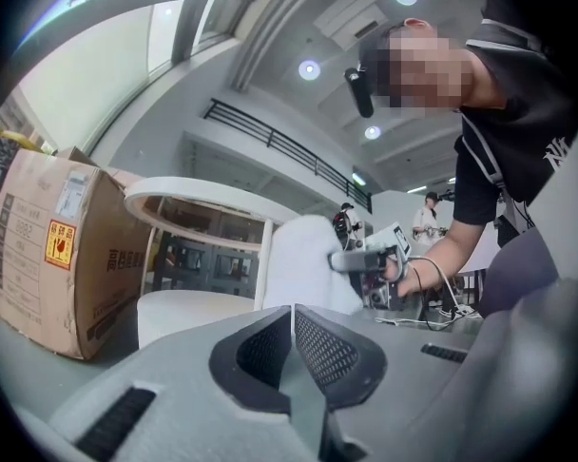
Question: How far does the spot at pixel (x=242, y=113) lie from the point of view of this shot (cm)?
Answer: 288.2

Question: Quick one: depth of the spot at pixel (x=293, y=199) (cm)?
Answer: 459.2

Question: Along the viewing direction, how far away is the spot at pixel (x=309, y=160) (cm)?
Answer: 393.4

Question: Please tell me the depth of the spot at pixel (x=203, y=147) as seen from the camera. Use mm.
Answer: 2827

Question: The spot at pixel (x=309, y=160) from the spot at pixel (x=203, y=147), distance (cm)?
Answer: 281.2

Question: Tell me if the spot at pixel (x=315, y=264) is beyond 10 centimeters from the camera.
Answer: yes

